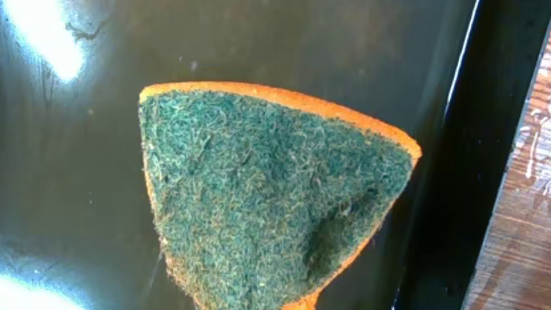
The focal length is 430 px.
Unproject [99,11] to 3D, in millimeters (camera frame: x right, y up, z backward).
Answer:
(-61, 49, -146)

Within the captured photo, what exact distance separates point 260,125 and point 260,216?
0.056ft

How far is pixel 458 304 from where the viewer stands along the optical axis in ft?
0.469

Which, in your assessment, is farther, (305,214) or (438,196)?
(438,196)

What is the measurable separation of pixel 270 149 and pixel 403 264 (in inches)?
4.43

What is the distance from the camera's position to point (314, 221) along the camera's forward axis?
0.083 metres

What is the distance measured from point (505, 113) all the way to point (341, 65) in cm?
5.6

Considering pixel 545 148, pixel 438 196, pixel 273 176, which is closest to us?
pixel 273 176

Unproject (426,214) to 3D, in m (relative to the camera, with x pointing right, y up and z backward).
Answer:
(0.057, -0.023, -0.167)

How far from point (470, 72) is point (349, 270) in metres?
0.086

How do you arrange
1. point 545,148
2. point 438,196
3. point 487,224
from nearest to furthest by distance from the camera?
point 487,224
point 438,196
point 545,148

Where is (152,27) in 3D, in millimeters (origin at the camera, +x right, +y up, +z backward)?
(-43, 44, -150)

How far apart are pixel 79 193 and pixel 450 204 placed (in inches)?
5.28

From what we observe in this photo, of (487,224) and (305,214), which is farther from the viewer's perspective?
(487,224)

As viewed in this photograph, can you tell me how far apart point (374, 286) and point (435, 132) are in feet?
0.213

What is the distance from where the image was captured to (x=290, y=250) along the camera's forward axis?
81mm

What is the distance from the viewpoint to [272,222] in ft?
0.265

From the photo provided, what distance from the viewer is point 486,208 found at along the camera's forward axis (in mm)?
140

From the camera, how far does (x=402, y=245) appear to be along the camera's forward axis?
0.564 feet

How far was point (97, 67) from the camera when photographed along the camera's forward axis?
5.86 inches

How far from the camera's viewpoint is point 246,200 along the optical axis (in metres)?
0.081

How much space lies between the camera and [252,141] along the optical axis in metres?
0.083
